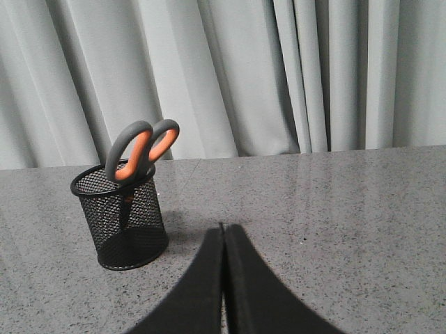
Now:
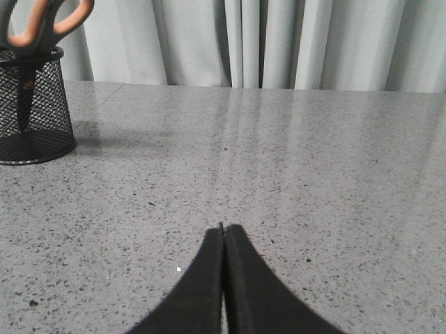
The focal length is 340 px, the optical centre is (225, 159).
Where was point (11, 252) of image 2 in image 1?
out of view
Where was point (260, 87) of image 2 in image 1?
[329, 150]
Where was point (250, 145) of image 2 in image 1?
[329, 231]
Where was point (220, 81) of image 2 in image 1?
[288, 146]
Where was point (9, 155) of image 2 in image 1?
[116, 260]
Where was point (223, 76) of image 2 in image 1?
[290, 141]
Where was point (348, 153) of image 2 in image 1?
[435, 236]
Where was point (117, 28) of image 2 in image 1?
[191, 113]
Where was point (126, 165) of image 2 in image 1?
hidden
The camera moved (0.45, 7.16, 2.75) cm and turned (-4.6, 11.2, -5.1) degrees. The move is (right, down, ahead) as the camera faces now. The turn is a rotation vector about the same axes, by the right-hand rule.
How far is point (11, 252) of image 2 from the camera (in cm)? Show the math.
In image 1: out of view, so can't triangulate
Depth ≈ 21.9 cm
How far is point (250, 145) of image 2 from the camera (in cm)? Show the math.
In image 1: (329, 231)
Lens distortion: small
Without the rotation = (329, 231) rotated by (4.6, -11.2, 5.1) degrees = (254, 206)
Shift in y = 206 − 145 = 61 px
Pixels from centre = 206 − 159 = 47 px
Depth = (focal length × move down − pixels from centre × move ahead) / shift = (340 × 7.16 − 47 × 2.75) / 61 = (2434.4 − 129.25) / 61 = 2305.15 / 61 = 37.8 cm
